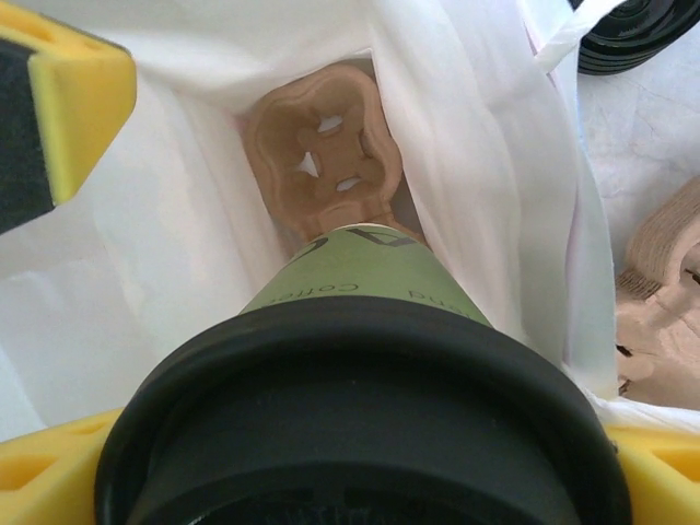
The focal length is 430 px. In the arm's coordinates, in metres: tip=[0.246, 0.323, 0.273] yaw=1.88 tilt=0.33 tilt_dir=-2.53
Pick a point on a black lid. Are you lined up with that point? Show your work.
Black lid: pixel (392, 410)
Going straight down, the gripper lands at: (382, 264)
Gap right in the picture ≈ 0.009 m
Gap up in the picture ≈ 0.020 m, after correcting for the viewing angle (in raw pixels, the point is below the landing spot)
Picture right, in the arm's axes = (cos(yaw), sin(yaw)) = (cos(1.88), sin(1.88)) = (-0.304, 0.953)
Picture up, in the arm's axes = (-sin(yaw), cos(yaw)) = (-0.953, -0.304)
Move = gap right × picture right + gap up × picture up = 0.009 × (-0.304, 0.953) + 0.020 × (-0.953, -0.304) = (-0.022, 0.002) m
Target = tip + move = (0.246, 0.323) + (-0.022, 0.002) = (0.224, 0.325) m
Distance to move = √((-0.022)² + 0.002²) = 0.022 m
Lined up (within 0.02 m)? 0.022 ≥ 0.02, so no
